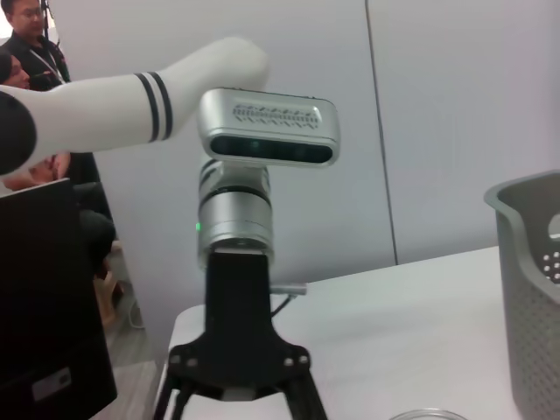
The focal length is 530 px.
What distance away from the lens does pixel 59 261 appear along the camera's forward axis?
0.66 metres

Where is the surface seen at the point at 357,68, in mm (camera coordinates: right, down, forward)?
(95, -191, 700)

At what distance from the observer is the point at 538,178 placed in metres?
0.44

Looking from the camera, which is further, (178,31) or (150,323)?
(150,323)

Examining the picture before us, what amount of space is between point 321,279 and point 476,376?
12.75 inches

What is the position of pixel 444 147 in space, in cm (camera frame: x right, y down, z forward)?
(22.2, -9.3, 74.6)

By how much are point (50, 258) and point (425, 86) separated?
0.53 metres

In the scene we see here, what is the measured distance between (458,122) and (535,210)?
12.30 inches

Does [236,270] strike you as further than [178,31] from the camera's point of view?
No

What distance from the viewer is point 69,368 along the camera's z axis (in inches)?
27.69

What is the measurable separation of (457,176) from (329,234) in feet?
0.66

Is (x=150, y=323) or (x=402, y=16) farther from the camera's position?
(x=150, y=323)

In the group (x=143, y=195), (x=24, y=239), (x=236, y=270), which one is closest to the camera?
(x=236, y=270)

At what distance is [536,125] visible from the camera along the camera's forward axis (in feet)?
2.44

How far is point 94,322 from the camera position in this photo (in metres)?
0.72

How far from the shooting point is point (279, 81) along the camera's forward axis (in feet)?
2.29

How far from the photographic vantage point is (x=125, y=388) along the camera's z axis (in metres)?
1.79

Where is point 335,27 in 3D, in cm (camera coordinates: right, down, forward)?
(6.4, -23.7, 68.0)

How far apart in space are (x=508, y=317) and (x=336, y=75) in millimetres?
393

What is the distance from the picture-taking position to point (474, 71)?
2.336 ft

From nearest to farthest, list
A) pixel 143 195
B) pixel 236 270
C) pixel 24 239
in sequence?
pixel 236 270 < pixel 24 239 < pixel 143 195

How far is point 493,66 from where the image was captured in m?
0.71

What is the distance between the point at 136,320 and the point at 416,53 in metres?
1.86
